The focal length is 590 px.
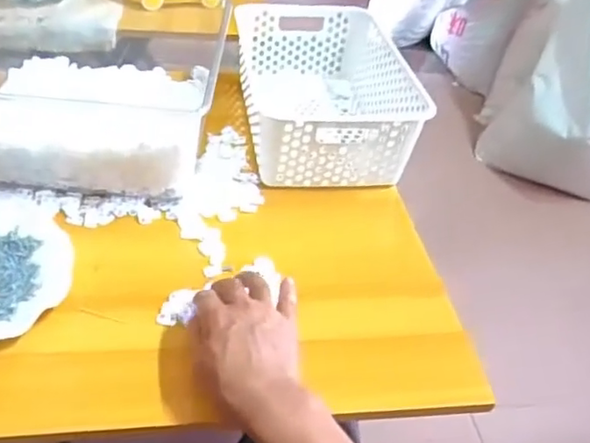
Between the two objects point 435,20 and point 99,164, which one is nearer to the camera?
point 99,164

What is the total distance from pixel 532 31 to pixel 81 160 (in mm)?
1563

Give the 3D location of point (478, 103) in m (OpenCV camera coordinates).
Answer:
(0.585, -0.383, 1.953)

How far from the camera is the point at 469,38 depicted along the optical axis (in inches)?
76.04

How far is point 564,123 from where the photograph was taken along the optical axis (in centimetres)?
148.0

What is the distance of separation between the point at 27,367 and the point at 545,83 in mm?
1444

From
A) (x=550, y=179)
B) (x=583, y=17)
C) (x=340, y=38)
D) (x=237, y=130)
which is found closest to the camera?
(x=237, y=130)

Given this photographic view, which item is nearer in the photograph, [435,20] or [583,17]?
[583,17]

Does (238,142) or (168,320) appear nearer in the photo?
(168,320)

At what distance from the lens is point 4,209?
62.0cm

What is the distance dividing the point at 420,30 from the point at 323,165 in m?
1.574

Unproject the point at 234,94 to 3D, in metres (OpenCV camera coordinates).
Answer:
(-0.089, -0.184, 0.847)

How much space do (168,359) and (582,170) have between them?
4.409ft

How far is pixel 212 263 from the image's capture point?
61.5cm

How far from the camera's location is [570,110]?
1485mm

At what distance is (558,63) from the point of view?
5.017 ft

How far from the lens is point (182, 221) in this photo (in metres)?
0.651

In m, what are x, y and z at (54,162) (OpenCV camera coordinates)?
(-0.262, -0.064, 0.621)

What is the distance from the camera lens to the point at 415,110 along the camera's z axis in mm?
708

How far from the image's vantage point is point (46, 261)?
0.570 m

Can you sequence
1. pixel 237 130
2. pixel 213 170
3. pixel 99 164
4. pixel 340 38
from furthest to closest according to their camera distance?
pixel 340 38
pixel 237 130
pixel 213 170
pixel 99 164

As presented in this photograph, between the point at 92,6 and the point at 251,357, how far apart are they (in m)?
0.794

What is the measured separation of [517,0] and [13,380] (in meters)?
1.762
